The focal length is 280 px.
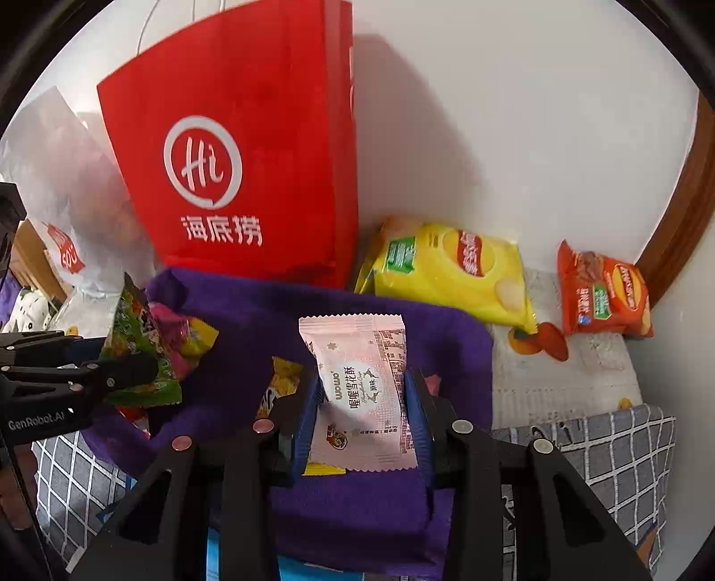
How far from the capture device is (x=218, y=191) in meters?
0.186

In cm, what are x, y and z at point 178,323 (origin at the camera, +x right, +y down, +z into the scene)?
(-15.5, 1.6, 19.4)

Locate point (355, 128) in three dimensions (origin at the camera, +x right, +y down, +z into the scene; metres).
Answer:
(-0.007, -0.172, 0.230)

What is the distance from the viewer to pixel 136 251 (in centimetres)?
24.9

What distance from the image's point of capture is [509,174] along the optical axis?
0.244m

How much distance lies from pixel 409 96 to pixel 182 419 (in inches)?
13.88

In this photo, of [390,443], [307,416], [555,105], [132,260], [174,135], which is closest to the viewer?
[307,416]

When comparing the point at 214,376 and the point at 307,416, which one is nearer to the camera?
the point at 307,416

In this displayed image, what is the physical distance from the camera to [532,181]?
24.3cm

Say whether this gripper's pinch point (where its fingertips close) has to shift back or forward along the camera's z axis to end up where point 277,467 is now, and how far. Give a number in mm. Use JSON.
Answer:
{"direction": "back", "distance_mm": 64}

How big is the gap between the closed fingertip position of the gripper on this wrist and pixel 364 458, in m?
0.038

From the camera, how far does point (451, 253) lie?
26.2cm

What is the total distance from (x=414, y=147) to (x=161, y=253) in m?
0.303

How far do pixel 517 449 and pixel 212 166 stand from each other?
0.244 m

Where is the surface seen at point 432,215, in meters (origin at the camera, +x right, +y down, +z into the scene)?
(0.079, -0.103, 0.299)

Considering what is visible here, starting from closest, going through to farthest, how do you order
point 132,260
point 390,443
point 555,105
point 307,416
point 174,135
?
1. point 307,416
2. point 390,443
3. point 174,135
4. point 555,105
5. point 132,260

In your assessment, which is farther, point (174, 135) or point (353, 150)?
point (353, 150)

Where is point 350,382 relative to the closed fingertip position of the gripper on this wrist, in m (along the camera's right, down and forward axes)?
(-0.006, -0.004, -0.017)

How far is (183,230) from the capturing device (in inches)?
8.78

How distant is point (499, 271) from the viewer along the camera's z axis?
259 mm

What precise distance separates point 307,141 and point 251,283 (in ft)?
0.482

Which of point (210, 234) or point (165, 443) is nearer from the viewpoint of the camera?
point (165, 443)

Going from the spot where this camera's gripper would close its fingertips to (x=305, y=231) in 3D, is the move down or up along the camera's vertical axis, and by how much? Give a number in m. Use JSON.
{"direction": "up", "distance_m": 0.092}

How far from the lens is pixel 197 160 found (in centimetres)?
16.4

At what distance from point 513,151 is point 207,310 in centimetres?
36.2

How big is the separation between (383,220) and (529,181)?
180 mm

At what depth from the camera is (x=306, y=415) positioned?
8.7 cm
